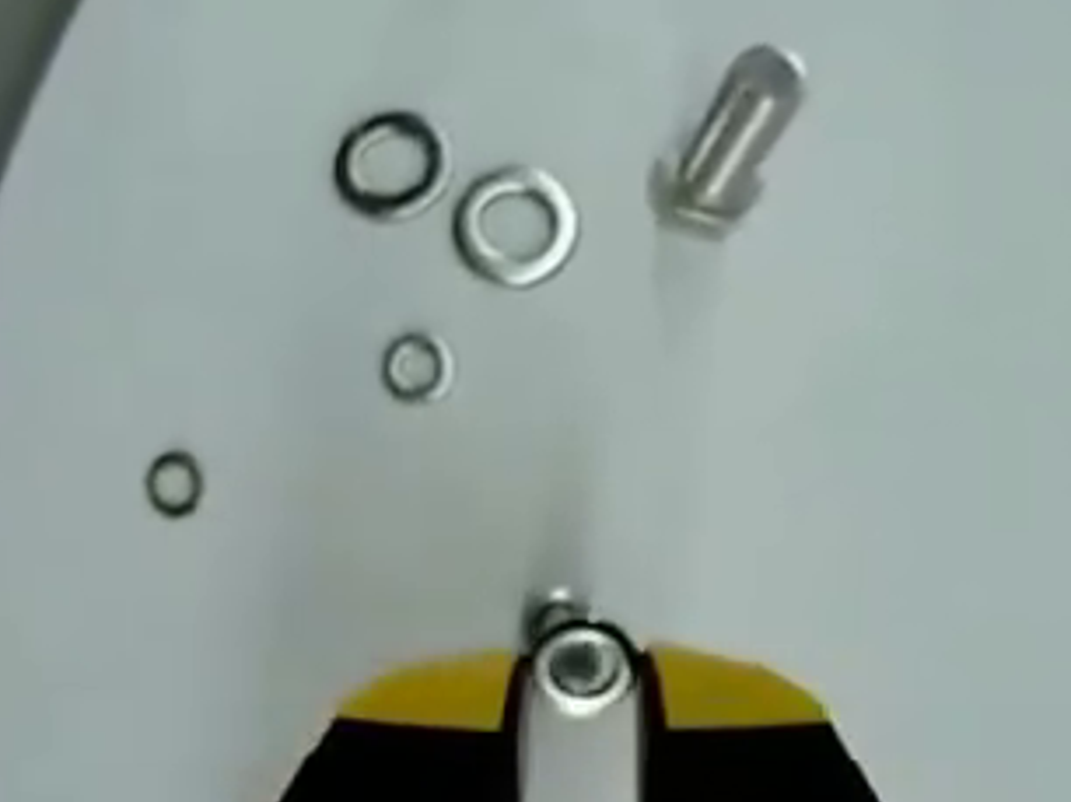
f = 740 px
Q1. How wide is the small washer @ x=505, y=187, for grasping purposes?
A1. ~3.4cm

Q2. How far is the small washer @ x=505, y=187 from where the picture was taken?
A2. ~21.5cm

